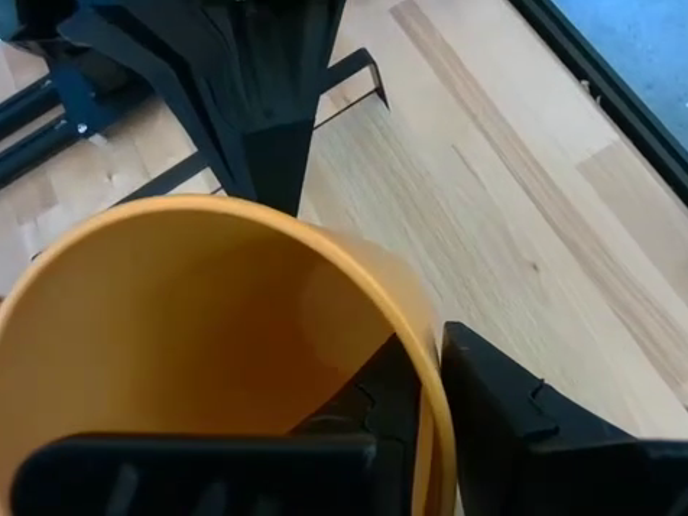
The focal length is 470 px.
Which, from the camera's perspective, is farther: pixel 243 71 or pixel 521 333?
pixel 521 333

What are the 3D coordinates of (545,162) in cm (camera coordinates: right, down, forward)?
(16.8, -7.9, 37.4)

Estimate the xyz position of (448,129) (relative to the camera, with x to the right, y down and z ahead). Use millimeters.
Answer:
(92, -112, 403)

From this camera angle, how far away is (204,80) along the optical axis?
0.13 meters

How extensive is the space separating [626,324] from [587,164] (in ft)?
0.43

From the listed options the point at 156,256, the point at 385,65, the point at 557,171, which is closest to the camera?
the point at 156,256

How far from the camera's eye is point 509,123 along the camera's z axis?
391 mm

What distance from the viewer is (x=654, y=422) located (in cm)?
30.9

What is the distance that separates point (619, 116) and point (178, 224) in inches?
15.39

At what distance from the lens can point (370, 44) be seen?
0.44 m

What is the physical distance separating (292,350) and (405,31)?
377 millimetres

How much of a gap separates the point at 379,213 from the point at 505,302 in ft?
0.42

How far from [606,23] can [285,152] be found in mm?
1415

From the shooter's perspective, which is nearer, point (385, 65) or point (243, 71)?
point (243, 71)

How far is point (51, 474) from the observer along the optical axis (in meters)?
0.04

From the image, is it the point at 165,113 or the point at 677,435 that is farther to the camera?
the point at 165,113

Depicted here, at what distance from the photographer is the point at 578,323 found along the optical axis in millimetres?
337

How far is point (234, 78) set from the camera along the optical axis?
0.12 metres

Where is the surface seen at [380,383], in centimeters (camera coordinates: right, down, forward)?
(0.6, 1.9, 7.2)

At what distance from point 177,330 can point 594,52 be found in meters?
0.41

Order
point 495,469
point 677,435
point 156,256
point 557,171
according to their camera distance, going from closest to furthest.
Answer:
point 495,469 → point 156,256 → point 677,435 → point 557,171

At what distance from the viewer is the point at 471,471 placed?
0.08m

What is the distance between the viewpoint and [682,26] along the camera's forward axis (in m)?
1.14
